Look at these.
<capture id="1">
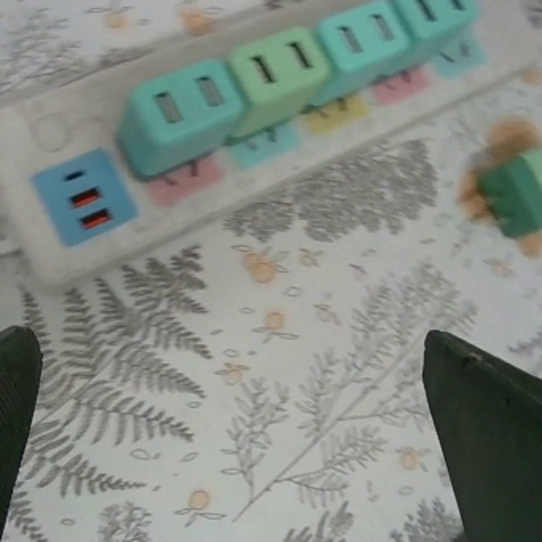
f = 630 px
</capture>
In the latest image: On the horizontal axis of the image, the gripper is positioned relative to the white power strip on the right.
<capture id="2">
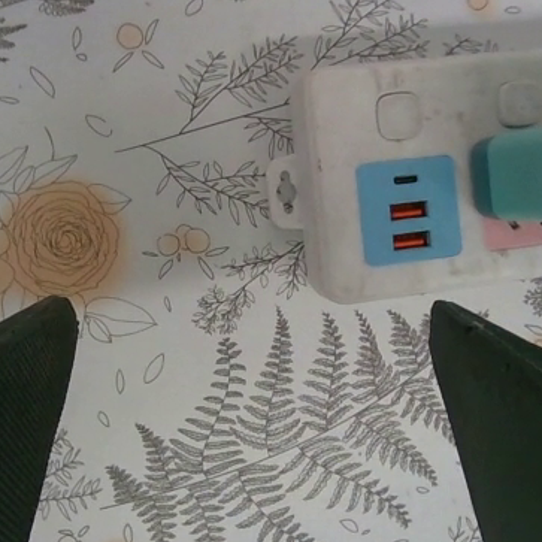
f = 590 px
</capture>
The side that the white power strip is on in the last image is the right.
